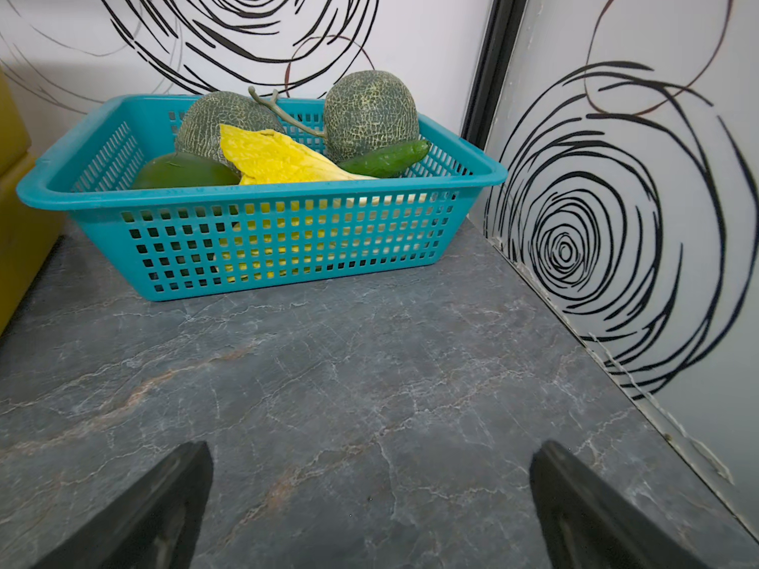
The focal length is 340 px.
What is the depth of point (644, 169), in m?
0.293
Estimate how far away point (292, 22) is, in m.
0.407
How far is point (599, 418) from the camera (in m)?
0.237
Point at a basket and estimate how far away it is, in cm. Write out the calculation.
Position in the image: (217, 239)
Edges: (20, 198), (475, 198)
Apparent size = 475 − 20 = 455 px
Actual size ≈ 31.1 cm
Distance = focal length × actual size ÷ apparent size = 340 × 31.1 ÷ 455 = 23.2 cm
